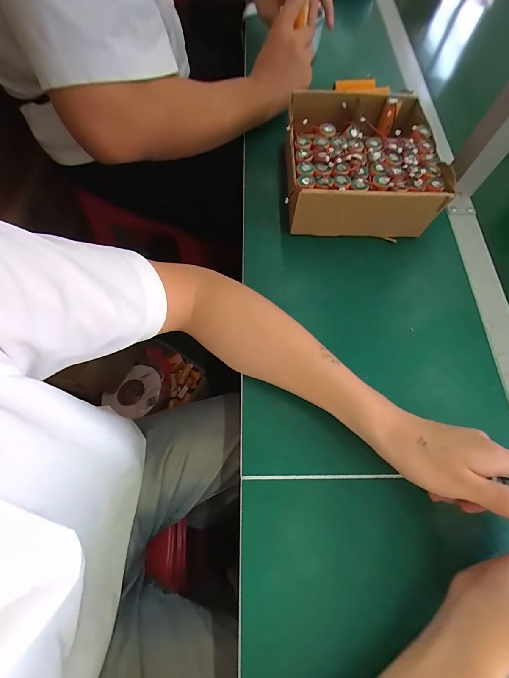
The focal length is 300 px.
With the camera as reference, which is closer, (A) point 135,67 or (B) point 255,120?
(A) point 135,67

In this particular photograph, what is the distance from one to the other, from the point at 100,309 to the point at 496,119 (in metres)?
0.47

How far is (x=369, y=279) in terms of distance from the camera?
15.50 inches

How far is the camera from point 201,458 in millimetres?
469

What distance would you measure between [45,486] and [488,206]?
124.8 cm

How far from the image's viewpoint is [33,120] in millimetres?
530

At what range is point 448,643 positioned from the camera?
21.9cm

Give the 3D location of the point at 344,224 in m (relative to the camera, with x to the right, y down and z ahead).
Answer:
(0.117, -0.148, 0.390)

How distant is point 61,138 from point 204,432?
539mm

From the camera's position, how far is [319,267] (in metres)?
0.40

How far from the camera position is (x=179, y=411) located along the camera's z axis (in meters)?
0.50

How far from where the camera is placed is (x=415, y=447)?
0.845 ft

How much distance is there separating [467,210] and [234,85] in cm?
36.4

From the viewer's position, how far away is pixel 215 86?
0.39m

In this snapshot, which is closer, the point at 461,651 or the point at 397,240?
the point at 461,651

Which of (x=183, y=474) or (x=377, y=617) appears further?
(x=183, y=474)

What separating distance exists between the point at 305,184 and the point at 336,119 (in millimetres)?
171

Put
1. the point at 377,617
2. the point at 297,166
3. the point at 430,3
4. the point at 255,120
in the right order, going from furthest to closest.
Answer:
the point at 430,3 → the point at 255,120 → the point at 297,166 → the point at 377,617

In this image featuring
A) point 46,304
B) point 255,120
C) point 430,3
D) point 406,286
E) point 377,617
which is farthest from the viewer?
point 430,3

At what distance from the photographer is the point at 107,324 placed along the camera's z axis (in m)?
0.24

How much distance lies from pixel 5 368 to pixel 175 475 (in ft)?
0.99

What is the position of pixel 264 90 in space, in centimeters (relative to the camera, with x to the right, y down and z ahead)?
(1.3, -34.3, 41.5)

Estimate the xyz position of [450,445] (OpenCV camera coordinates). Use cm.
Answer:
(16.1, 8.7, 24.7)
